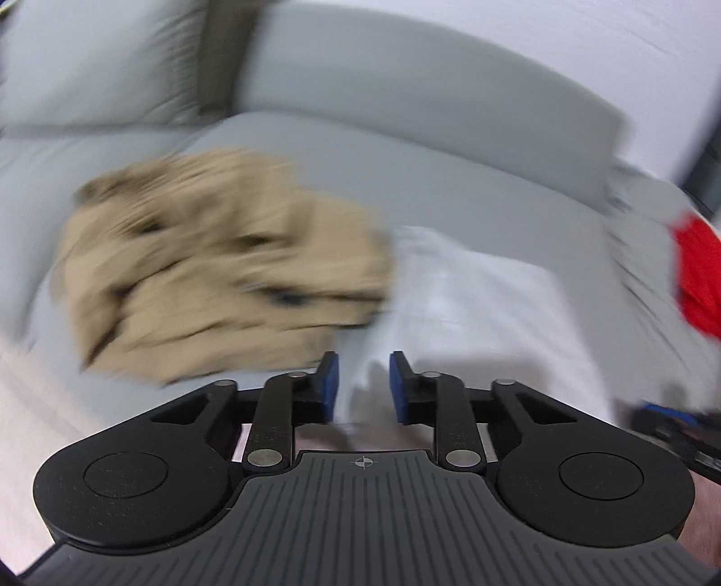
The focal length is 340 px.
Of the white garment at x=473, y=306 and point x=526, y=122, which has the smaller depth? The white garment at x=473, y=306 is nearer.
